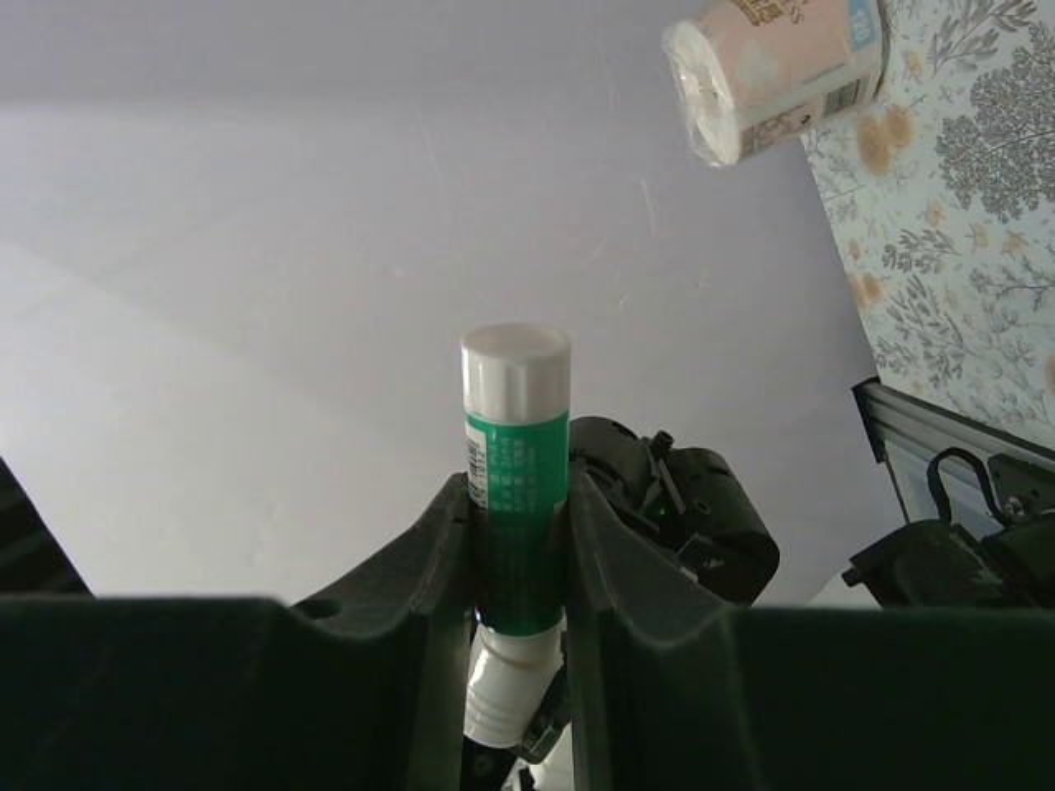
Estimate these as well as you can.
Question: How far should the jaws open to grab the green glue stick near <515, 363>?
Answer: 1.8 cm.

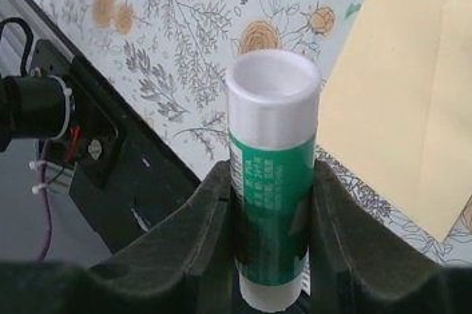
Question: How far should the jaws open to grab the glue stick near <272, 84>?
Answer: 1.8 cm.

